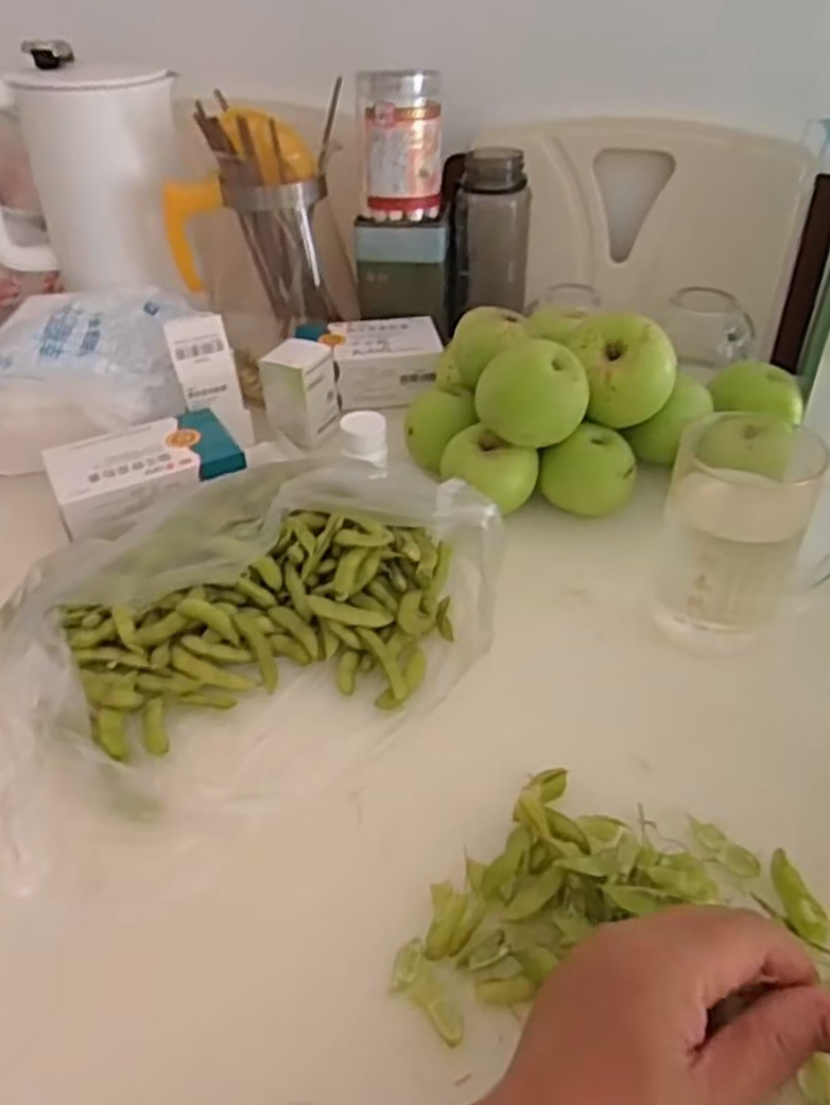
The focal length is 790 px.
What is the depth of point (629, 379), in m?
0.549
